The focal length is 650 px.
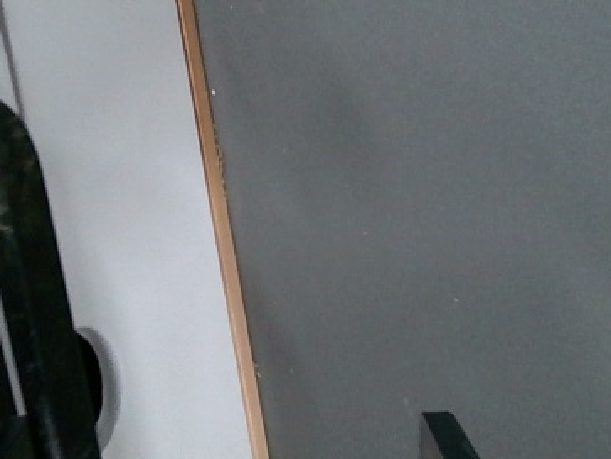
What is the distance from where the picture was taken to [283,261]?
285mm

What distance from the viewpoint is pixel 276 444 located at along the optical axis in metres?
0.306

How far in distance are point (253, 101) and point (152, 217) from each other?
7.4cm

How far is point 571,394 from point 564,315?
0.032 metres

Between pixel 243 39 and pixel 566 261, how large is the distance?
15.5 cm

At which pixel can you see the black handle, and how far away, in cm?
(34, 306), 12.6 cm

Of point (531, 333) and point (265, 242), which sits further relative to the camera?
point (265, 242)

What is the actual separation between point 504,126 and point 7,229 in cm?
18.5

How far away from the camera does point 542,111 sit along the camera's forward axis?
241 mm

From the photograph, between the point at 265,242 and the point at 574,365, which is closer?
the point at 574,365

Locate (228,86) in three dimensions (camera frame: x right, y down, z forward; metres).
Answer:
(-0.033, -0.061, 0.276)

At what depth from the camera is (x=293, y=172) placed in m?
0.276

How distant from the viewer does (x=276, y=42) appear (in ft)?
0.873

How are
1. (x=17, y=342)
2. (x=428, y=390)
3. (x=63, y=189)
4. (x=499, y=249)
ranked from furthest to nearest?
(x=428, y=390) > (x=499, y=249) > (x=63, y=189) > (x=17, y=342)

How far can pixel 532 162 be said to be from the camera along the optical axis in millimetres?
246

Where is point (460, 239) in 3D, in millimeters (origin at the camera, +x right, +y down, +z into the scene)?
(61, 4, 260)

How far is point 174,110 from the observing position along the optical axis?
0.251 m

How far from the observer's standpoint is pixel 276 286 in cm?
28.9
